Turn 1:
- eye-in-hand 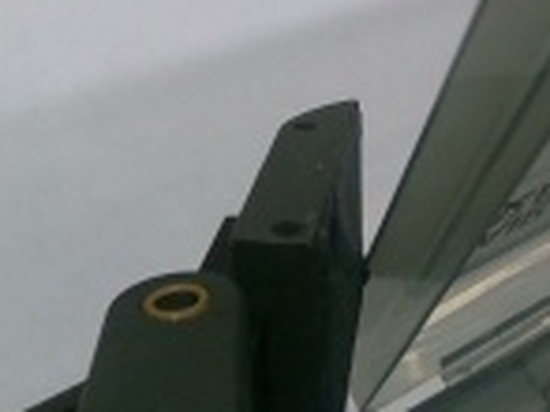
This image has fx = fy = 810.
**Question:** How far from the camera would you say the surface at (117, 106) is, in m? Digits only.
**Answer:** 0.219

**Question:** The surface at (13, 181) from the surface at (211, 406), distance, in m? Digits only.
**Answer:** 0.151

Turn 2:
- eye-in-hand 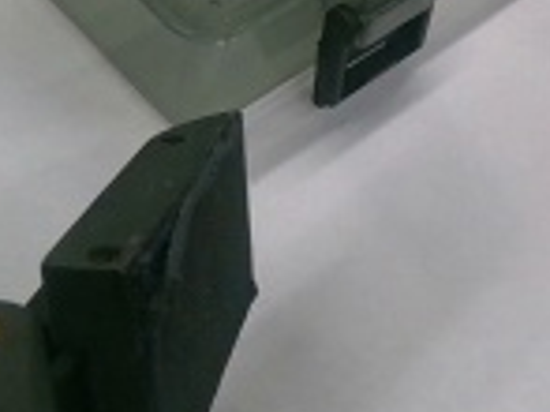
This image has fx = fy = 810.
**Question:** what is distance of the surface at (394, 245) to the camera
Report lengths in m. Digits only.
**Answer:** 0.147

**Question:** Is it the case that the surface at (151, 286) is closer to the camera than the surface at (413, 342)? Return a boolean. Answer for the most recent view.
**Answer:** True

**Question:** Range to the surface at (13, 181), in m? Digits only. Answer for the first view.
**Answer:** 0.204

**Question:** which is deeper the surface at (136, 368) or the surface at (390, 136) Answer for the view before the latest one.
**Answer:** surface at (390, 136)

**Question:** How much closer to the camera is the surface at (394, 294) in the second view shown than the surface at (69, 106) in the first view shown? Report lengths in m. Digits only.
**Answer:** 0.076

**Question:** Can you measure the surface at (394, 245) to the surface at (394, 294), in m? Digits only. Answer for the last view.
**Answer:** 0.010

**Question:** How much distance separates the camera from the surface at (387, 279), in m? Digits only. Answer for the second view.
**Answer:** 0.143

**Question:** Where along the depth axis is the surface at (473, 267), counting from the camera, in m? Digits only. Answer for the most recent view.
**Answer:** 0.147

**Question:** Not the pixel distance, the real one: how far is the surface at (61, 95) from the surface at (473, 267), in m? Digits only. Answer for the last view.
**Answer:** 0.081

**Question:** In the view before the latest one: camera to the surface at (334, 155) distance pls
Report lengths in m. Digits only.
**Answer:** 0.095

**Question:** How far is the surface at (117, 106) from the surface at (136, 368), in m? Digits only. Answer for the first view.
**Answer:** 0.156

